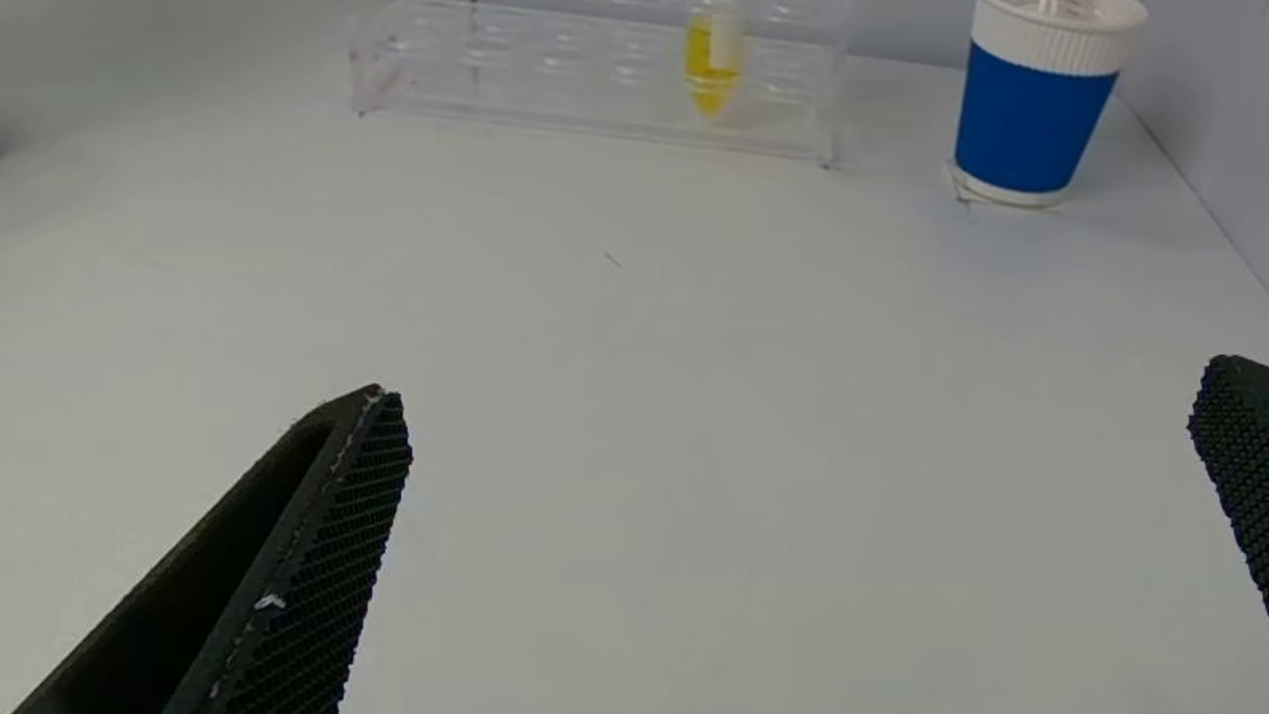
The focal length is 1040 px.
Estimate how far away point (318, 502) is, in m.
0.101
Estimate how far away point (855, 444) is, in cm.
34.7
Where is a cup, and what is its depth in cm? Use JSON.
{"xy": [1049, 58], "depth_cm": 45.5}
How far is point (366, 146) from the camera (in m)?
0.476
